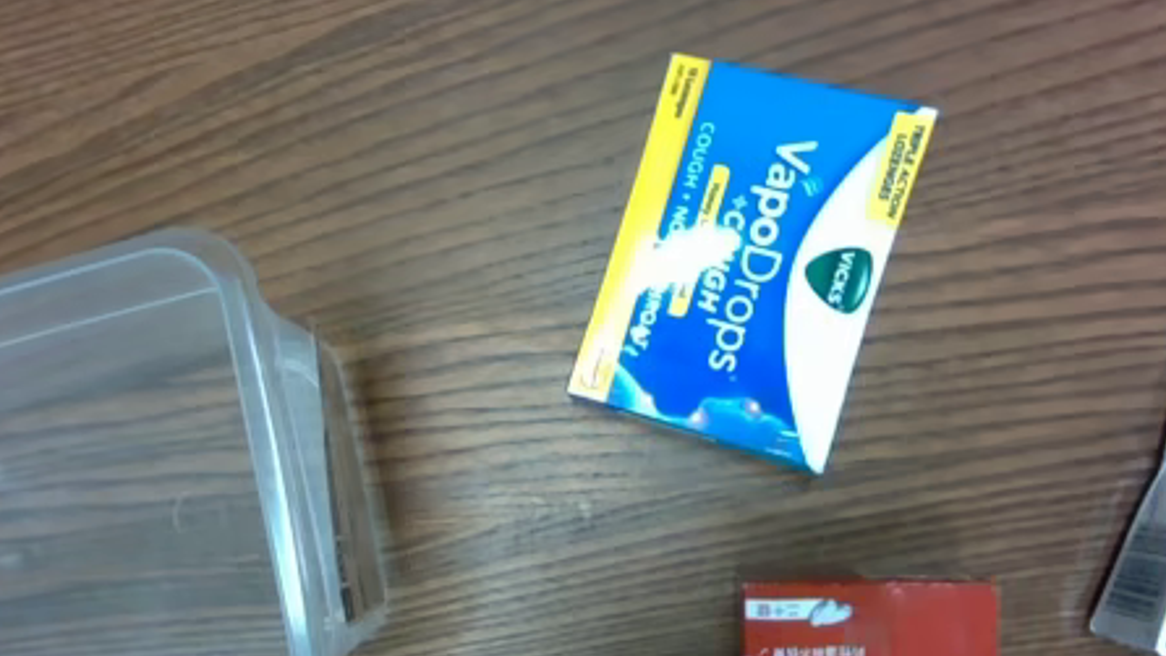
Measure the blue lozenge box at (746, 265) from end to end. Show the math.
True size ~ 11.1 cm
Edge pixels: (694, 431), (805, 83)
Size in pixels = sqrt((805 - 694)**2 + (431 - 83)**2) = 365 px
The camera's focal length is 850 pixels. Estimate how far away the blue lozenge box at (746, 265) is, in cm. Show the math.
Distance from the camera = focal length * true size / size in pixels = 850 * 11.1 / 365 = 25.8 cm
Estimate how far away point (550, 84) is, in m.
0.299
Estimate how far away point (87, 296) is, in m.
0.240
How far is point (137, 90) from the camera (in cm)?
33.0
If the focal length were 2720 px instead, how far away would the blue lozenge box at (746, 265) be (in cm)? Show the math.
Distance from the camera = focal length * true size / size in pixels = 2720 * 11.1 / 365 = 82.7 cm
